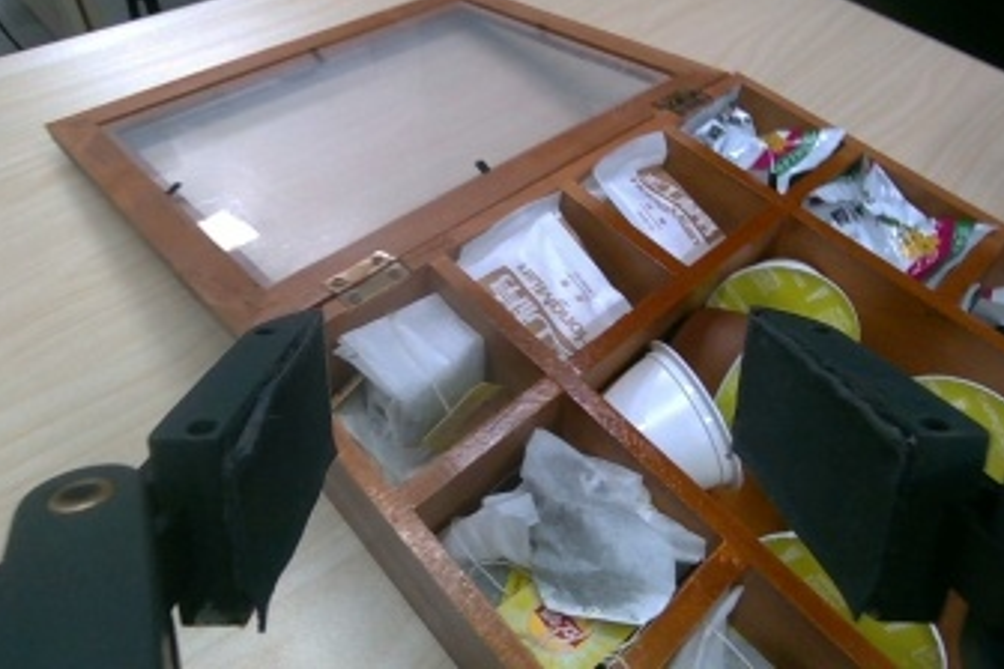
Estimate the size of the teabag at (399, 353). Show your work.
Actual size ≈ 3.7 cm
Edges: (370, 323), (452, 406)
Apparent size = √((452 - 370)² + (406 - 323)²) = 117 px
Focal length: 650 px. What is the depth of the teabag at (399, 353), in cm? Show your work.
Distance from the camera = focal length · actual size / apparent size = 650 · 3.7 / 117 = 20.6 cm
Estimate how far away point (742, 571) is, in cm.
16.1
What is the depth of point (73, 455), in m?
0.215
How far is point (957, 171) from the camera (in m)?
0.369
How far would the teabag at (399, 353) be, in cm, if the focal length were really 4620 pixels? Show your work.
Distance from the camera = focal length · actual size / apparent size = 4620 · 3.7 / 117 = 146.1 cm
